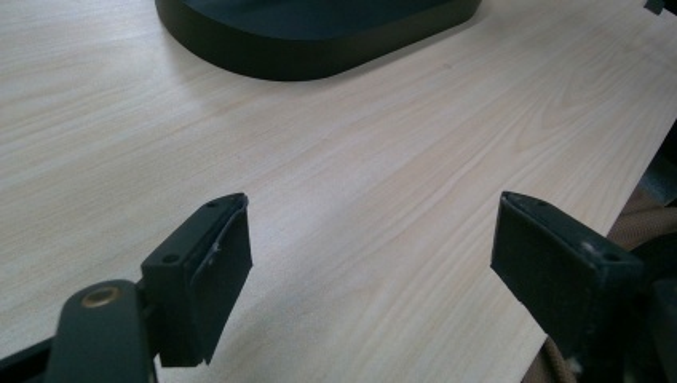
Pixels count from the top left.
| the point at (182, 53) distance from lens | 20 cm |
| camera depth of the point at (518, 248) | 9 cm |
| camera depth of the point at (302, 244) | 16 cm |
| lens-to-point at (617, 93) distance | 30 cm |
| depth of the point at (43, 158) | 15 cm |
| the point at (339, 321) z-depth | 14 cm |
| depth reading for the point at (502, 299) | 17 cm |
